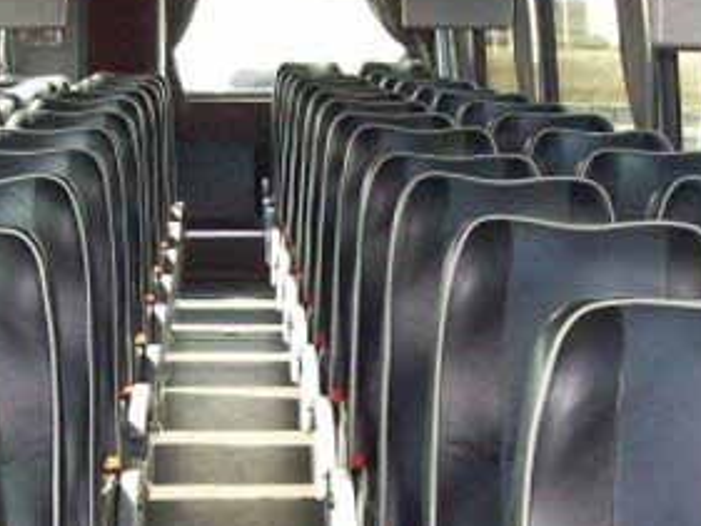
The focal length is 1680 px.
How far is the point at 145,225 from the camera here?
8.29 metres

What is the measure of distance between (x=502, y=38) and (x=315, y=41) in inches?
202

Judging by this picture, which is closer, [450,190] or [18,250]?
[18,250]

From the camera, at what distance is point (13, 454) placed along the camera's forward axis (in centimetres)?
324

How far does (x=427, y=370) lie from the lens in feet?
12.8

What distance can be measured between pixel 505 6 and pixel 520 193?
25.0 feet

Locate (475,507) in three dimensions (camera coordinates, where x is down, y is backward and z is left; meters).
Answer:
(0.46, -3.23, -0.24)

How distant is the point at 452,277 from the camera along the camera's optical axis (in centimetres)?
315

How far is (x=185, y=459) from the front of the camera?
25.6 ft

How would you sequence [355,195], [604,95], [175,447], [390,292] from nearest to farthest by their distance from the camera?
[390,292], [355,195], [175,447], [604,95]

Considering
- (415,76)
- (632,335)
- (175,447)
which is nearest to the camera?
(632,335)

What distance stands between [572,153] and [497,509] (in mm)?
3470

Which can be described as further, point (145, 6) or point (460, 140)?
point (145, 6)

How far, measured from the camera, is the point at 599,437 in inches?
94.4

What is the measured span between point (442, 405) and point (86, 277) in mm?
1121

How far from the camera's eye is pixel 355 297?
4746mm

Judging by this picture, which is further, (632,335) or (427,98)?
(427,98)

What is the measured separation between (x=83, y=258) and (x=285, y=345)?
6.79 m

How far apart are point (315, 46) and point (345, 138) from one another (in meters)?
11.5

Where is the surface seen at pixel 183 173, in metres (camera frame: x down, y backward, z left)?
(-0.91, -17.00, 1.69)

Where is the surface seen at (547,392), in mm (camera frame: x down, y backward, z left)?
(179, -2357, -271)

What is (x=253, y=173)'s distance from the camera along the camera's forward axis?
1681 centimetres

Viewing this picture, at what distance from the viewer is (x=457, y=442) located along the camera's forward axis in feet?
10.5
